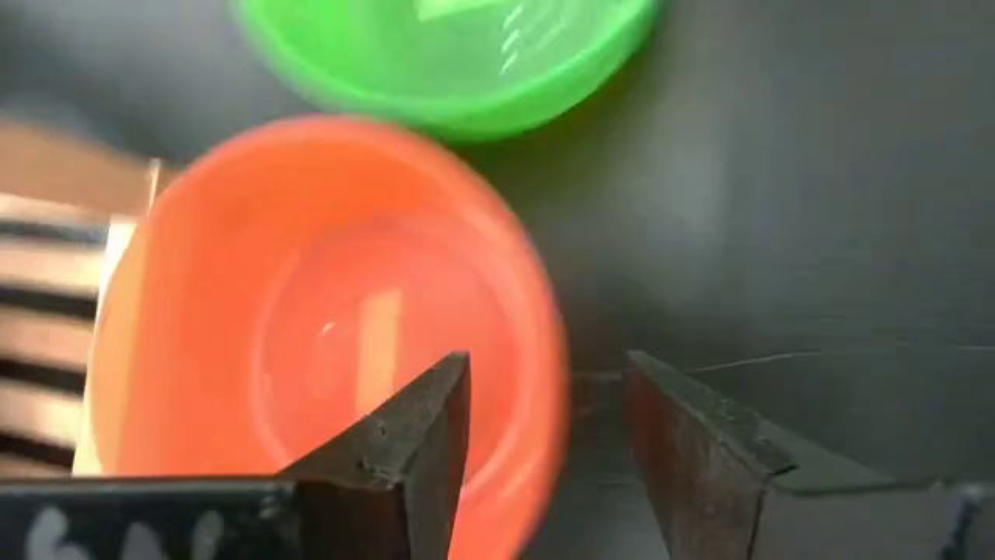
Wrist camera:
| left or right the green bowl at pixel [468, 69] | left |
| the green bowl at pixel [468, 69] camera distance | 15.8 cm |
